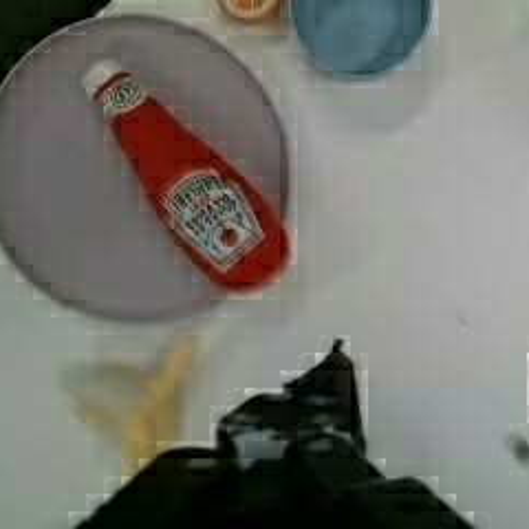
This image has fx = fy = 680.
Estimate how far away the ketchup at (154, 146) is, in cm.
53.2
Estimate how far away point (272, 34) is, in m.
0.563
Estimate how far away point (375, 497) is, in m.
0.086
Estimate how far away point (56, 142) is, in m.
0.538
